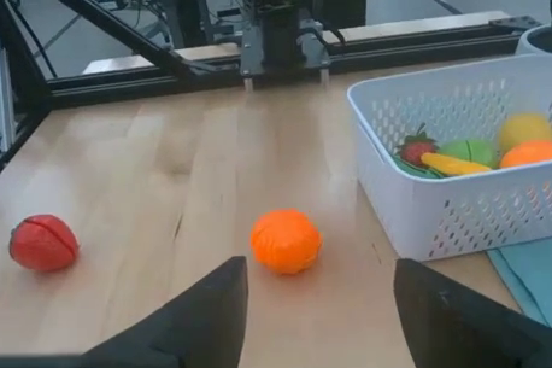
end effector to the orange at (286, 241) axial - 16 centimetres
the orange at (286, 241) left-right relation to gripper - left
